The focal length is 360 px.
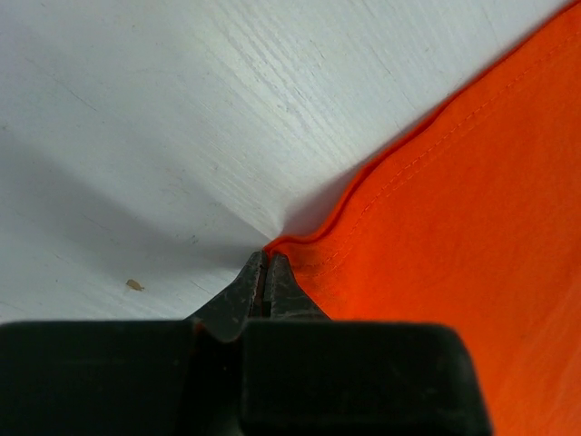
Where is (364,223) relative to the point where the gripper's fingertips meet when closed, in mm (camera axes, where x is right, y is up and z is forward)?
(40, 16, 5)

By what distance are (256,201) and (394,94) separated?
6.5 centimetres

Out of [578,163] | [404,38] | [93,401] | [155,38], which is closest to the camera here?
[93,401]

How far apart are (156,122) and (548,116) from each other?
0.542 feet

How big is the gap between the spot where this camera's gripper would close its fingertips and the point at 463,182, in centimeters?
9.4

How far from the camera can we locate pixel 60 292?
13.2 cm

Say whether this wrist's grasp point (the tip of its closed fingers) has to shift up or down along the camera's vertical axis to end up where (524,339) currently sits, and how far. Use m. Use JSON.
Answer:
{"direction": "down", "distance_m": 0.064}

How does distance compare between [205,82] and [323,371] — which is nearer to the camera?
[323,371]

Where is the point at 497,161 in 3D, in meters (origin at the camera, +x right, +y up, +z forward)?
(0.097, 0.027, 0.160)

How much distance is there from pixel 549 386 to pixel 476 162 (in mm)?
245

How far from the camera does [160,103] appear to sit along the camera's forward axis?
0.367 ft

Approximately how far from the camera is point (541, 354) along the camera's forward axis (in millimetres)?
259

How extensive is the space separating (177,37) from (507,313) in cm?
23.7

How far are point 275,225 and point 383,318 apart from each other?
8.7 cm

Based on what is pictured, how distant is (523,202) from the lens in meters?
0.18

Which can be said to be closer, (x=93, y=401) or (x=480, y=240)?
(x=93, y=401)

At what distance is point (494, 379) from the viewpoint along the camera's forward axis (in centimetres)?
25.7

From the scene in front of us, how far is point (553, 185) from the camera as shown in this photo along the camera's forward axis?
17.9 centimetres

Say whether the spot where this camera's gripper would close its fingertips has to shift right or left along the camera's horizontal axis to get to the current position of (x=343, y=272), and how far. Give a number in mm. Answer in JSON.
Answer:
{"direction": "right", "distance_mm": 32}

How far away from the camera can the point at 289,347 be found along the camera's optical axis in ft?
0.11

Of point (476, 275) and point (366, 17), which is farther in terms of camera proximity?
point (476, 275)

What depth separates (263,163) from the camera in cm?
13.1

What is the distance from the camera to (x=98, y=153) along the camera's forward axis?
0.11 metres

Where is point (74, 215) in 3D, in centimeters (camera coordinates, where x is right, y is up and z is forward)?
(-7.1, 0.2, 12.1)

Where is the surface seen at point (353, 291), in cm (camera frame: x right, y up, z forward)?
(3.3, -3.3, 17.0)

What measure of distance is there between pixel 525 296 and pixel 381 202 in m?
0.14

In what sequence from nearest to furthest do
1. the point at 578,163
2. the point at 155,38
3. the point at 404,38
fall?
the point at 155,38, the point at 404,38, the point at 578,163
